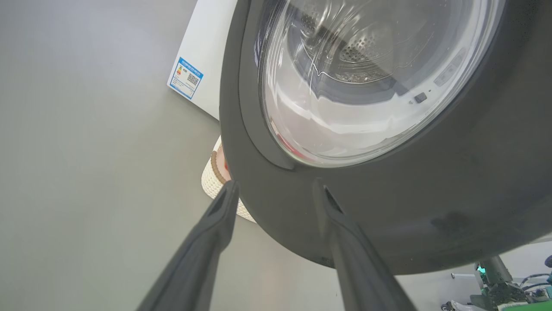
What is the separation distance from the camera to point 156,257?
443mm

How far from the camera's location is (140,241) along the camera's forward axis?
0.440m

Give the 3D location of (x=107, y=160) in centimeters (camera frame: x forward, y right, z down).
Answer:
(47.1, -39.3, 2.3)

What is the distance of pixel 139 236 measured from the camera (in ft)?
1.453

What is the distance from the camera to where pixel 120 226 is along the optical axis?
43.3 cm

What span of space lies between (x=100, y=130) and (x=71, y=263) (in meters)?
0.284

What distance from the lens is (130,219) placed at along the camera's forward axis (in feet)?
1.474

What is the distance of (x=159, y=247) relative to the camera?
0.454 meters

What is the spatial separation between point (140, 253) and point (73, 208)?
160 millimetres

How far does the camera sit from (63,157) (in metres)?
0.428

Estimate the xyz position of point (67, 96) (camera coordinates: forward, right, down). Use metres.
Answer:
(0.472, -0.498, -0.128)

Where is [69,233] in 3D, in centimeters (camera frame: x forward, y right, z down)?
(38.1, -40.0, 16.0)

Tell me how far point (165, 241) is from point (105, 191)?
0.567 ft

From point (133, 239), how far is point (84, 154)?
0.727ft

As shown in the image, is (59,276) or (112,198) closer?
(59,276)

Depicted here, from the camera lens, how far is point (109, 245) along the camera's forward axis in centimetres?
40.8

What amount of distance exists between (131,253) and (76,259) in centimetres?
9.2

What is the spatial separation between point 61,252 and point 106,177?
16.1 centimetres

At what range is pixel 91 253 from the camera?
0.386 metres
